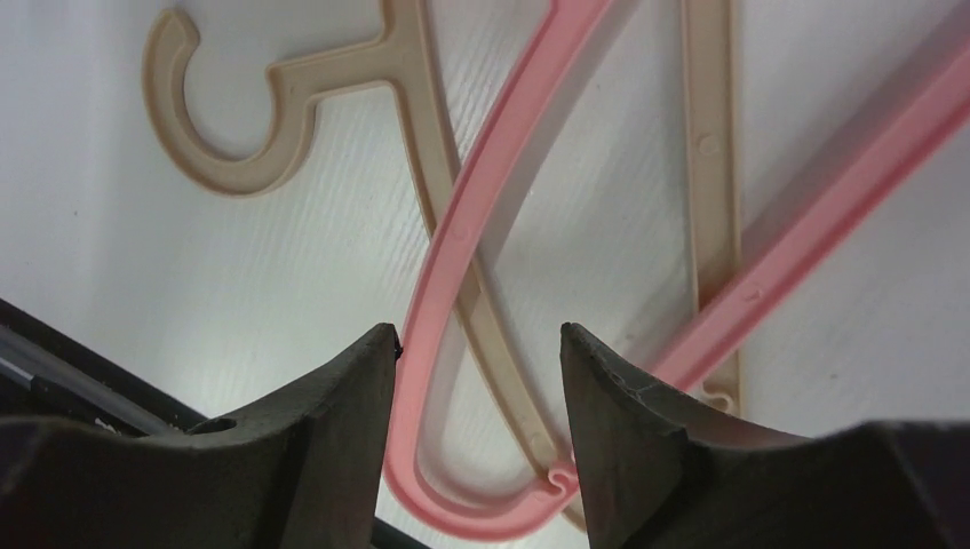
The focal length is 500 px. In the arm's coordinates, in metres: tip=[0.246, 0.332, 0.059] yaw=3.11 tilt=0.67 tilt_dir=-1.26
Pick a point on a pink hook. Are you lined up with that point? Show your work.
Pink hook: pixel (486, 523)
Going straight down, the gripper lands at: (509, 288)
Offset right in the picture ≈ -0.009 m
Offset up in the picture ≈ -0.110 m
Picture right, in the arm's axes = (cos(yaw), sin(yaw)) = (cos(3.11), sin(3.11)) = (-1.000, 0.032)
Picture up, in the arm's axes = (-sin(yaw), cos(yaw)) = (-0.032, -1.000)
Move = offset right × picture right + offset up × picture up = -0.009 × (-1.000, 0.032) + (-0.110) × (-0.032, -1.000) = (0.013, 0.110) m
Target = tip + move = (0.246, 0.332) + (0.013, 0.110) = (0.259, 0.442) m
Length of the move = √(0.013² + 0.110²) = 0.111 m
Lined up (within 0.02 m)? 0.111 ≥ 0.02, so no
